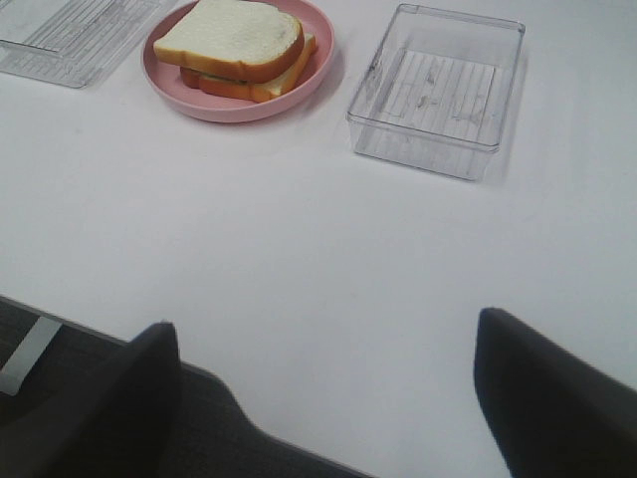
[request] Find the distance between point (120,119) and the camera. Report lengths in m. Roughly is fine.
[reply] 0.51 meters
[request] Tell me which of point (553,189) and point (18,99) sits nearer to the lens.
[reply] point (553,189)
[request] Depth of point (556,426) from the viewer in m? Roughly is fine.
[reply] 0.09 meters
